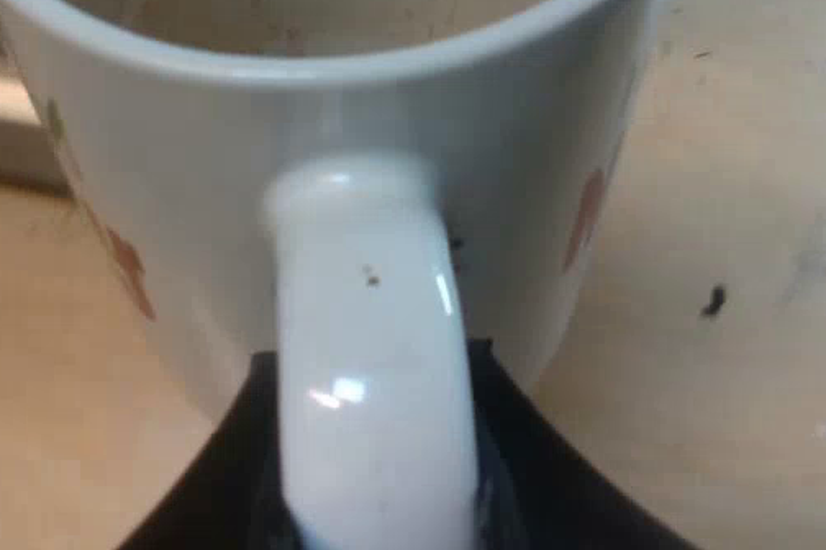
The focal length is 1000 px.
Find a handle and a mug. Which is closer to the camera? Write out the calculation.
Handle: at (377, 408), depth ~ 8.0 cm
Mug: at (326, 23), depth ~ 17.2 cm
Comparison: 8.0 < 17.2
Closer to the camera: handle
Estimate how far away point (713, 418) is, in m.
0.308
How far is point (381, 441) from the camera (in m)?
0.079
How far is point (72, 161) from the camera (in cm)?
11.7
